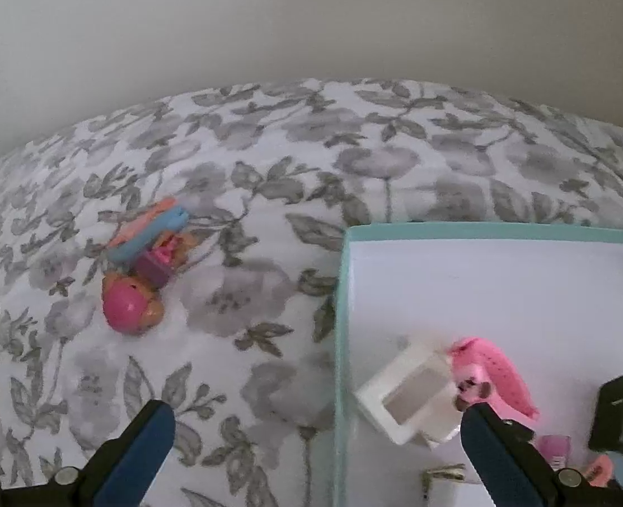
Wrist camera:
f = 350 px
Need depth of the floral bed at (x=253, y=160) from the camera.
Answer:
308 mm
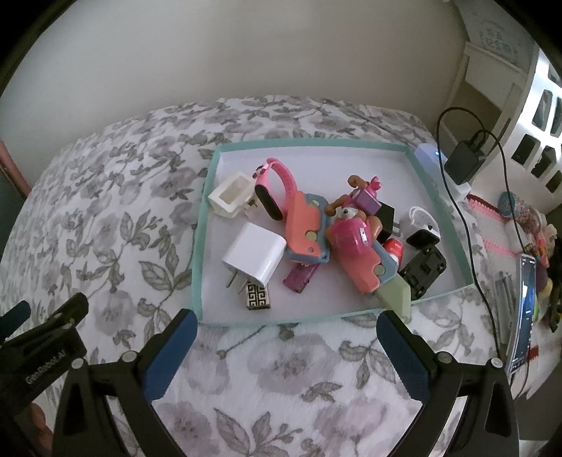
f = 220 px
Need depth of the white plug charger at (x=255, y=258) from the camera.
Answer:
175 mm
